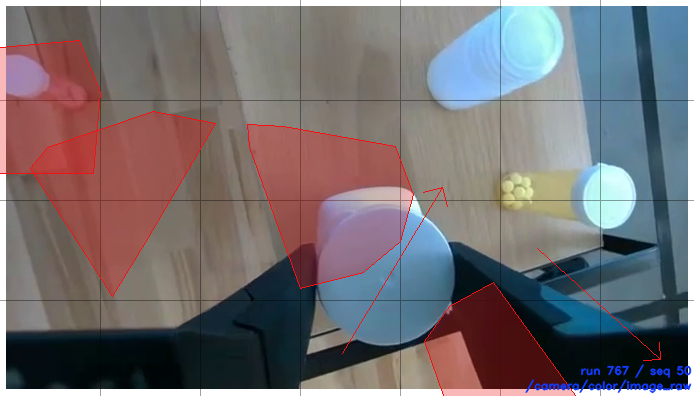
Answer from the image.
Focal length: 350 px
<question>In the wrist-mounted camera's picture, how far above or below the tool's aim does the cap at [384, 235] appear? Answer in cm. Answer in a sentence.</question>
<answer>In the wrist camera image, the vertical offset of the cap at [384, 235] from the gripper's pointing line is 1.3cm up.</answer>
